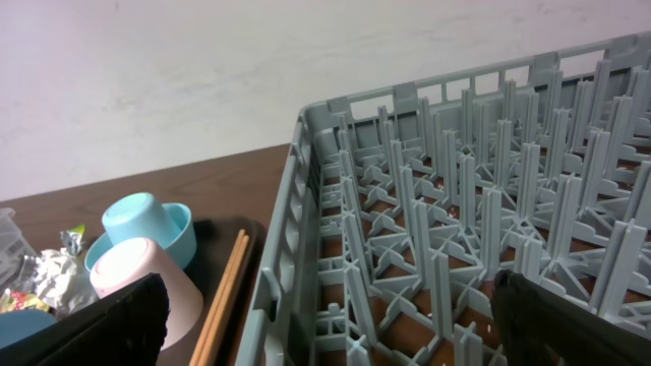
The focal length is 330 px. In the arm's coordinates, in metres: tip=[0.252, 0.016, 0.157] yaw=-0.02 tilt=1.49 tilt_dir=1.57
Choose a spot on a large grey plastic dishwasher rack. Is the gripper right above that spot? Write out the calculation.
Large grey plastic dishwasher rack: pixel (444, 189)
Spot straight below the gripper: below the picture
Error right in the picture ~ 0.104 m
Error up in the picture ~ 0.262 m
Picture right, in the arm's axes = (cos(yaw), sin(yaw)) = (cos(-0.02), sin(-0.02)) = (1.000, -0.020)
Picture up, in the arm's axes = (-sin(yaw), cos(yaw)) = (0.020, 1.000)
Move = error right * picture right + error up * picture up = 0.104 * (1.000, -0.020) + 0.262 * (0.020, 1.000) = (0.109, 0.260) m
Target = tip + move = (0.252, 0.016) + (0.109, 0.260) = (0.361, 0.276) m
Length of the move = sqrt(0.109**2 + 0.260**2) = 0.282 m
Lined up (within 0.02 m)? 0.282 >= 0.02, so no
